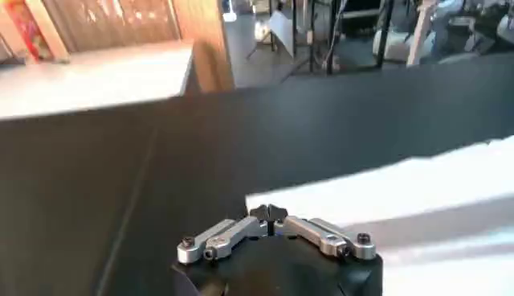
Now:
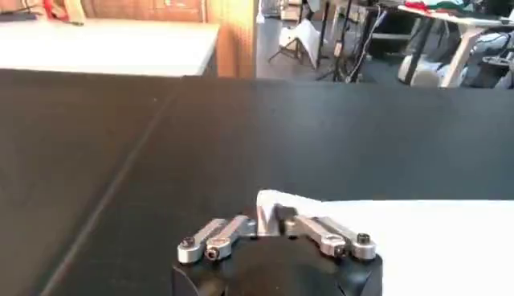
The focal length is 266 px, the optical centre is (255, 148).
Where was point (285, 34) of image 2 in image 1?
[259, 28]
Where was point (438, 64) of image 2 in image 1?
[406, 35]
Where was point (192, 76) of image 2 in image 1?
[175, 96]
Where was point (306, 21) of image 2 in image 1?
[277, 12]
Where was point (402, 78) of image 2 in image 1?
[376, 53]
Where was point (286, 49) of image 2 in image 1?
[262, 43]
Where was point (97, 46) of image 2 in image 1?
[87, 83]
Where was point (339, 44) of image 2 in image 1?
[310, 32]
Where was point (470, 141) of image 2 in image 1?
[402, 115]
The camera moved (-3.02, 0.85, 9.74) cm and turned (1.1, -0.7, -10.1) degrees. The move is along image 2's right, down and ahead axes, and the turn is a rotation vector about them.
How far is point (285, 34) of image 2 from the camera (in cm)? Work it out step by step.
Match in image 1: (259, 28)
Lens distortion: small
Without the rotation = (259, 28) rotated by (-1.1, 0.7, 10.1) degrees = (283, 37)
Disparity in y = 37 - 34 = 3 px, too small to triangulate
Estimated depth ≈ 368.5 cm
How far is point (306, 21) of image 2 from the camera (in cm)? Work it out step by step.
Match in image 1: (277, 12)
Lens distortion: small
Without the rotation = (277, 12) rotated by (-1.1, 0.7, 10.1) degrees = (303, 24)
Disparity in x = 303 - 306 = -3 px, too small to triangulate
Estimated depth ≈ 320.8 cm
